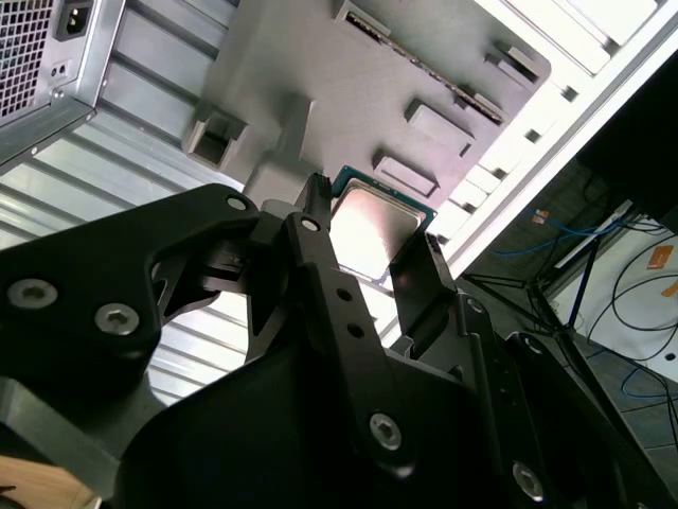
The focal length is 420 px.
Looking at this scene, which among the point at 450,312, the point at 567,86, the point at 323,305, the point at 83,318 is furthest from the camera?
the point at 567,86

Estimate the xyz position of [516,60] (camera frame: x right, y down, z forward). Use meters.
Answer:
(0.124, -0.133, 0.288)

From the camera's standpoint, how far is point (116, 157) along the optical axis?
13.84 inches

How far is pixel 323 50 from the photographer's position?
0.302 m

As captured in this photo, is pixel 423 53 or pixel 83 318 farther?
pixel 423 53

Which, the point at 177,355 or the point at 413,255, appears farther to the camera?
the point at 177,355

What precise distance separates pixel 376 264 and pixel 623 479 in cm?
9.2

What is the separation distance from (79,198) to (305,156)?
20.9cm

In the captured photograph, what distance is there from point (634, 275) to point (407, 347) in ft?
4.973

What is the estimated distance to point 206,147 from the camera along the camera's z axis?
31.7 centimetres

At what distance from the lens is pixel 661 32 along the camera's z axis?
305 mm

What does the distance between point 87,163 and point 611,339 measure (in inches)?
66.96

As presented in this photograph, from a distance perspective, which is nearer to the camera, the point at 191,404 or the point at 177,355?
the point at 191,404

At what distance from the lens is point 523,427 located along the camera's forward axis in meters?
0.079

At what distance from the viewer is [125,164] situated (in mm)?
355

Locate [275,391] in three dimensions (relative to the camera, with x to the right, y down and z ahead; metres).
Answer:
(-0.010, 0.023, 0.070)

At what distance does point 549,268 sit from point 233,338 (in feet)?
3.977

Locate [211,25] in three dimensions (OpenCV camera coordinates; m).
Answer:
(-0.091, -0.162, 0.297)

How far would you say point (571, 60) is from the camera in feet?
1.031

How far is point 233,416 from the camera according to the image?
0.063 meters

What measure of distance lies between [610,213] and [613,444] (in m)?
1.226

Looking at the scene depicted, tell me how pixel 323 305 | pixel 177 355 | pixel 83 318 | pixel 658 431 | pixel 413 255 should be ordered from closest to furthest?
pixel 83 318
pixel 323 305
pixel 413 255
pixel 177 355
pixel 658 431

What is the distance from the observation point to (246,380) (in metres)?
0.069
